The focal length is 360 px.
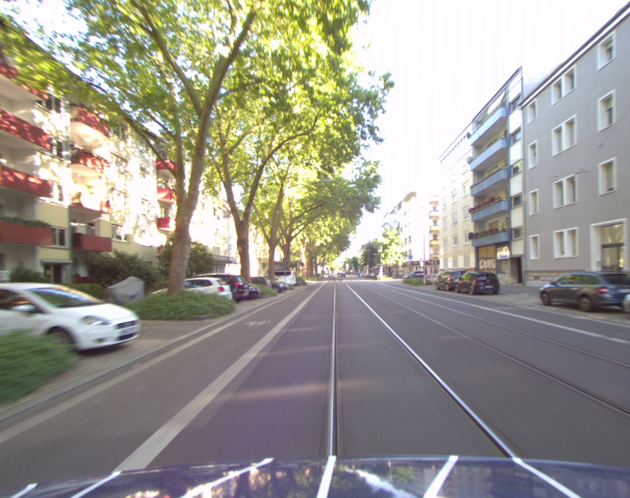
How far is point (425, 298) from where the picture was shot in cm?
1985

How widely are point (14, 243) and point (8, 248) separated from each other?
8.72 ft

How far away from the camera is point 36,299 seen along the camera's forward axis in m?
8.56

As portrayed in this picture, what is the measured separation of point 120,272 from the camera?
23.7 m

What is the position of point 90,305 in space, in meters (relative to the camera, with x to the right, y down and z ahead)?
(-5.15, 1.34, 8.51)

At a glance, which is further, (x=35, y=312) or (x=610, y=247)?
(x=610, y=247)

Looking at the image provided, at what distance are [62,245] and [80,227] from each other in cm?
335

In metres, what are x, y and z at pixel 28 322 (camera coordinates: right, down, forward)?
(-5.43, 1.43, 7.04)

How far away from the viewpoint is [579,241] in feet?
69.3

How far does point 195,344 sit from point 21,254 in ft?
60.1

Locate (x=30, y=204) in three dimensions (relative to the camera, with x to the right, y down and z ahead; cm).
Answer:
(-1598, -244, 2149)

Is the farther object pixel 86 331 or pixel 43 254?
pixel 43 254

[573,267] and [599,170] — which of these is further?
[573,267]

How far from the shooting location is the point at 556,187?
77.6 ft

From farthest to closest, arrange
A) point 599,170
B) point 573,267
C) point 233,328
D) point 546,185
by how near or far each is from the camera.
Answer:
1. point 546,185
2. point 573,267
3. point 599,170
4. point 233,328

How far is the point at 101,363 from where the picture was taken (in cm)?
727

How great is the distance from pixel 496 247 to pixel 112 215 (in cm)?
3307

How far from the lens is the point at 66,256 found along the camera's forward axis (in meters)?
23.7

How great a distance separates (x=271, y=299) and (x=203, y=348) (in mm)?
15321

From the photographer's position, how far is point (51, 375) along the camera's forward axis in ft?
19.0

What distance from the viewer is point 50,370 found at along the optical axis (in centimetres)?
577

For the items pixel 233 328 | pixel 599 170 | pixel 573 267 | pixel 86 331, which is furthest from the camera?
pixel 573 267

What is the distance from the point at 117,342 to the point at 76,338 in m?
0.70
